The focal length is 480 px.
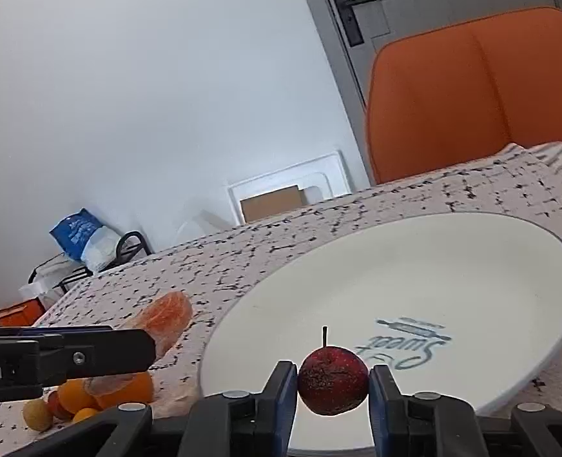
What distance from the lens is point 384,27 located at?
1549 millimetres

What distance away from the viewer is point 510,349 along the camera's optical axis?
209mm

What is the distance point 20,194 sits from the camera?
2145mm

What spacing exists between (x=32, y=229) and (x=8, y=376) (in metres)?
2.384

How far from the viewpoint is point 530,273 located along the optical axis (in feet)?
0.771

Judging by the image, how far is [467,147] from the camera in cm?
72.0

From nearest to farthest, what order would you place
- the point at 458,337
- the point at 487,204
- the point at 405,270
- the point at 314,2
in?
the point at 458,337 → the point at 405,270 → the point at 487,204 → the point at 314,2

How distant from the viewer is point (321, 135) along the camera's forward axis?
175.5 centimetres

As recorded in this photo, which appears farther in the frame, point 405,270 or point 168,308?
point 405,270

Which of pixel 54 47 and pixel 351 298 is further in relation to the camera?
pixel 54 47

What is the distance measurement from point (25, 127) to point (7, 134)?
0.423 ft

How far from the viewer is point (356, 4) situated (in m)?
1.540

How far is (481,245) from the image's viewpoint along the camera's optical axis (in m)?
0.279

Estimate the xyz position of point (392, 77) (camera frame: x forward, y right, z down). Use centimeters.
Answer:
(72.8, 17.2, -24.3)

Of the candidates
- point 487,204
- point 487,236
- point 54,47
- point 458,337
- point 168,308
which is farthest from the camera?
point 54,47

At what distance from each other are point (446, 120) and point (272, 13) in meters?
1.126

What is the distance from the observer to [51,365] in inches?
5.85

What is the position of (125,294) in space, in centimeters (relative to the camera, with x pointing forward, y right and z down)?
(53.7, -18.1, 7.4)

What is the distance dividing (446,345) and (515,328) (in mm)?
39

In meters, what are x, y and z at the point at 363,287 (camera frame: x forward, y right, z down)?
(0.314, 0.054, 0.039)

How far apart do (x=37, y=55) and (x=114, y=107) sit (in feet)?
1.594

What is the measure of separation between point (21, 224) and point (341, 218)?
87.47 inches

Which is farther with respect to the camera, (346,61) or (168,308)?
(346,61)
